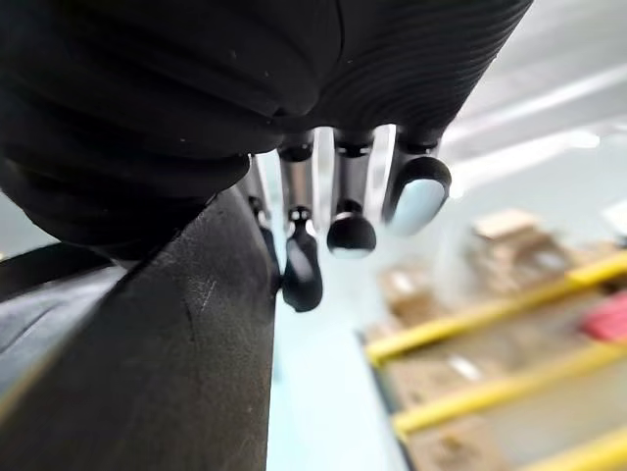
The surface at (213, 365) closer than 0.03 m to the lens?
[A] Yes
[B] No
Answer:
[B]
What's the distance to the surface at (267, 318) from the camera position?
[A] 0.018 m
[B] 0.031 m
[C] 0.097 m
[D] 0.055 m
Answer:
[C]
What's the depth to the surface at (248, 360)?
[A] 0.036 m
[B] 0.017 m
[C] 0.078 m
[D] 0.008 m
Answer:
[C]
How far off is the surface at (234, 322) from whoever took this picture?
[A] 0.153 m
[B] 0.076 m
Answer:
[B]
Please tell me the depth of the surface at (230, 239) as seen from the camera.
[A] 0.182 m
[B] 0.082 m
[C] 0.055 m
[D] 0.122 m
Answer:
[B]
